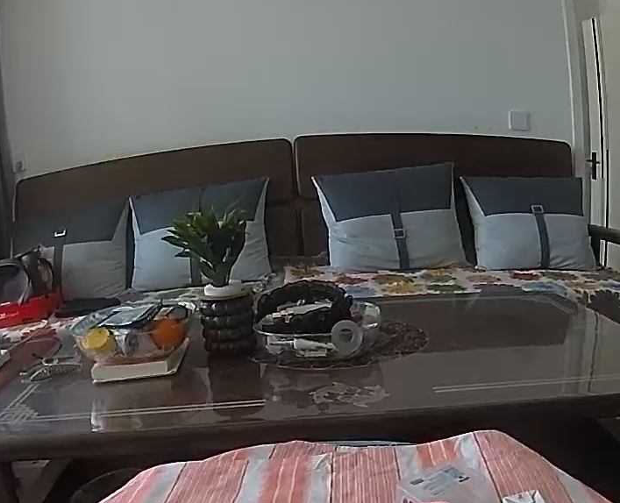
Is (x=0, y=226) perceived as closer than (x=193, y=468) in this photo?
No

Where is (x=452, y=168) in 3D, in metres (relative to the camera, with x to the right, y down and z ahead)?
(0.597, -0.375, 2.241)

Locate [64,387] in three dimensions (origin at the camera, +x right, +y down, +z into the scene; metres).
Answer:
(-0.451, 0.228, 0.891)

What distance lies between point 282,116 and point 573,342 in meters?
1.70

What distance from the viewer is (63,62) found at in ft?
7.52

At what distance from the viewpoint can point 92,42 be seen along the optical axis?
2.29 m

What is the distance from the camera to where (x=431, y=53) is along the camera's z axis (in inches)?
91.87

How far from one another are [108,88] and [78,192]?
50.7 centimetres

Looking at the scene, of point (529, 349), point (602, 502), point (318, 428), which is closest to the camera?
point (602, 502)

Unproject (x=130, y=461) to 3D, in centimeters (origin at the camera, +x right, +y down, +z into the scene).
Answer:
(-25.8, 28.7, 69.0)

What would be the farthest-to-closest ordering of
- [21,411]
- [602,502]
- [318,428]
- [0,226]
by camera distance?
[0,226] > [21,411] > [318,428] > [602,502]

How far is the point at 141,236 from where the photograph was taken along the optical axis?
7.014 ft

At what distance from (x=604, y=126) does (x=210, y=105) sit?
8.144 feet

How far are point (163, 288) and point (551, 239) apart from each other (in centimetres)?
156.8

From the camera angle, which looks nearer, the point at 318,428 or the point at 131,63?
the point at 318,428

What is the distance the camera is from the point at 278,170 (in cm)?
227.6

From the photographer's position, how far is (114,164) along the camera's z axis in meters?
2.27

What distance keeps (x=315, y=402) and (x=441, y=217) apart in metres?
1.54

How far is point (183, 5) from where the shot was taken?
2.29 m

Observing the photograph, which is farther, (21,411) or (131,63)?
(131,63)

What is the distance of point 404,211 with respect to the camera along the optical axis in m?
2.13

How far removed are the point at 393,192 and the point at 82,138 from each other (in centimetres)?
140.6

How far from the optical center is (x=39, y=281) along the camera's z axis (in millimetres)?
1882
